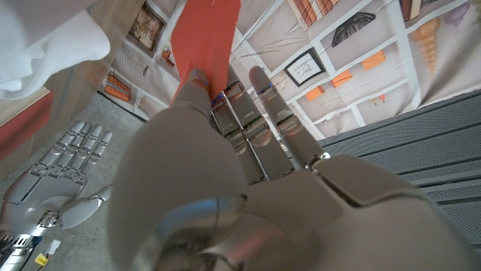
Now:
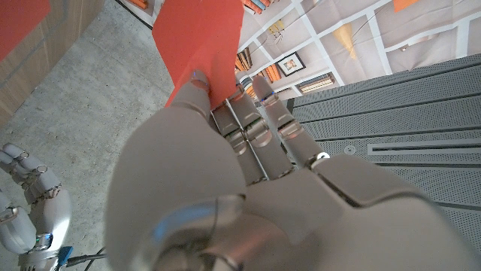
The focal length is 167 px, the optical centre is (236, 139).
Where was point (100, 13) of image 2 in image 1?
[87, 106]
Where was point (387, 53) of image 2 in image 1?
[316, 125]
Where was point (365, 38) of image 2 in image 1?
[297, 116]
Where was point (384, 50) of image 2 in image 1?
[312, 123]
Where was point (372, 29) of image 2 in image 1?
[299, 111]
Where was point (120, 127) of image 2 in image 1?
hidden
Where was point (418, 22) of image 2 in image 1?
[326, 106]
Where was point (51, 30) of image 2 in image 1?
[41, 128]
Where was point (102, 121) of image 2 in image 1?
hidden
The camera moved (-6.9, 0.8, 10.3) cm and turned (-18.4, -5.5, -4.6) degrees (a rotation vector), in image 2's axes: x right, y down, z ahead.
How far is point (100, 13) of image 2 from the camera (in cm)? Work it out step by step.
In image 1: (87, 106)
Lens distortion: small, but non-square pixels can throw off triangulation
Depth ≈ 71.3 cm
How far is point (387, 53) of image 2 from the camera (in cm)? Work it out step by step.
In image 1: (316, 125)
Lens distortion: small, but non-square pixels can throw off triangulation
Depth ≈ 57.7 cm
